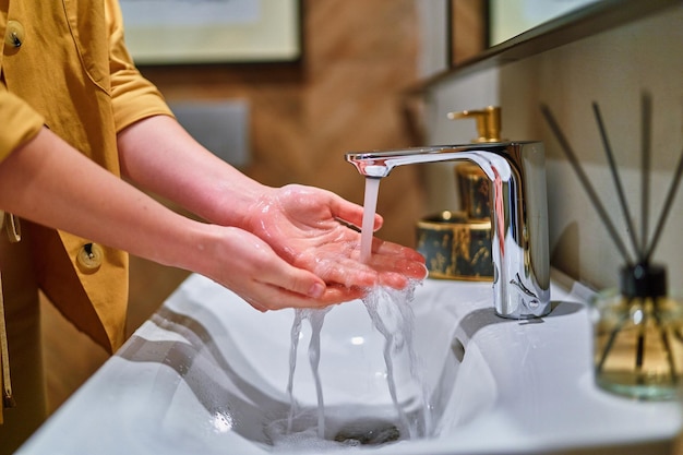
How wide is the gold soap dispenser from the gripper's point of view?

It measures about 6 centimetres.

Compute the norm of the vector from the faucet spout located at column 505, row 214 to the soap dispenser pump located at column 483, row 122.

Looks like 19 centimetres.

